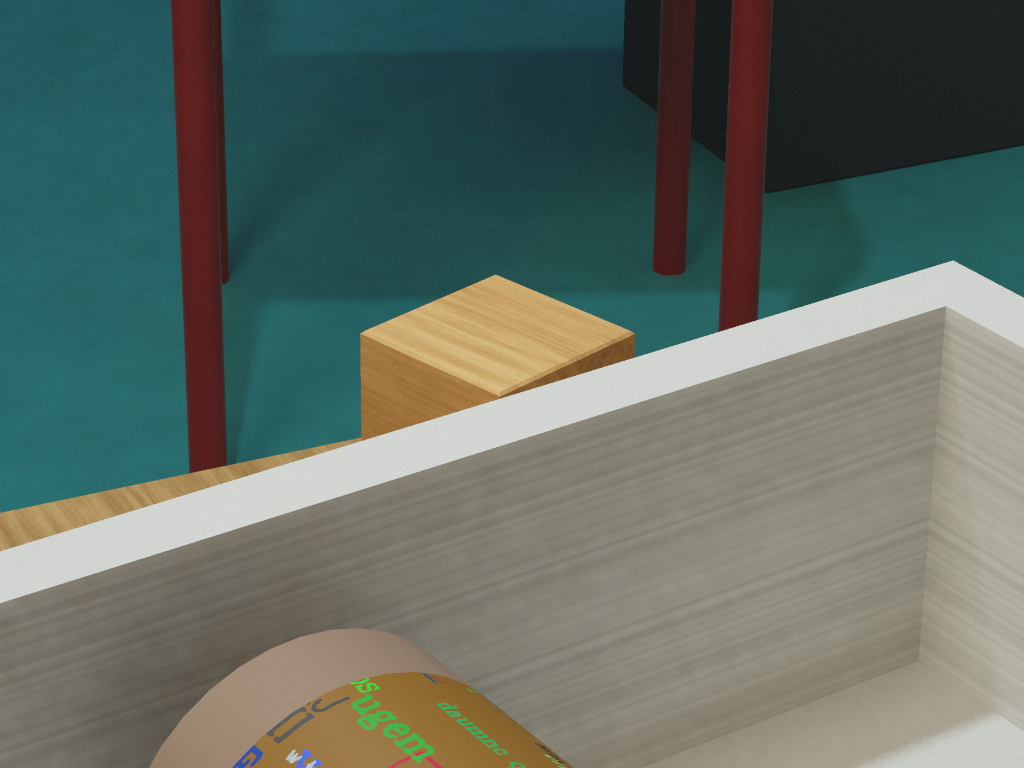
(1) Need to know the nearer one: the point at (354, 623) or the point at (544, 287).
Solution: The point at (354, 623)
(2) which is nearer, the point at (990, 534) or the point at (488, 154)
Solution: The point at (990, 534)
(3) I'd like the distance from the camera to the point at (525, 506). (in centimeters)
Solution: Approximately 52.7 cm
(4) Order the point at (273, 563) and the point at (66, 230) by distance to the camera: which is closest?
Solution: The point at (273, 563)
